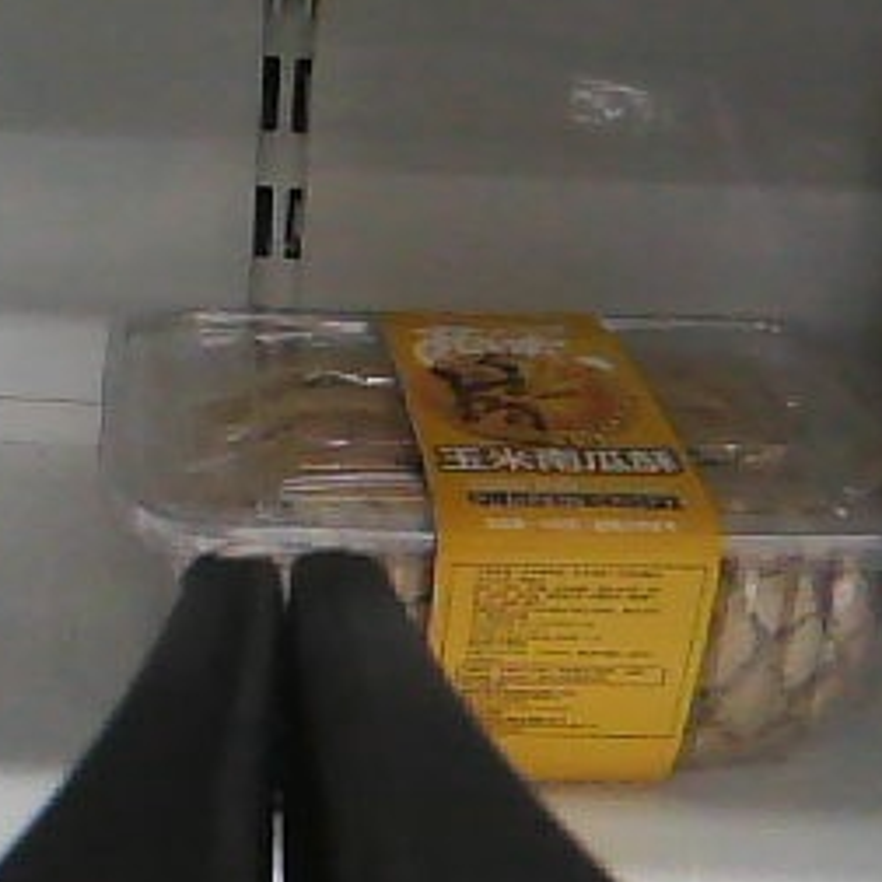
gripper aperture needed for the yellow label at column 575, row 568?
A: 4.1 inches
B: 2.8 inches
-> B: 2.8 inches
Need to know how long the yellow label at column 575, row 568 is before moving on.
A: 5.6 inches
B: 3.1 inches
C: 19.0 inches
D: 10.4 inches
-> A: 5.6 inches
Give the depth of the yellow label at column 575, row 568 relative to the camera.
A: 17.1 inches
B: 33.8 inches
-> A: 17.1 inches
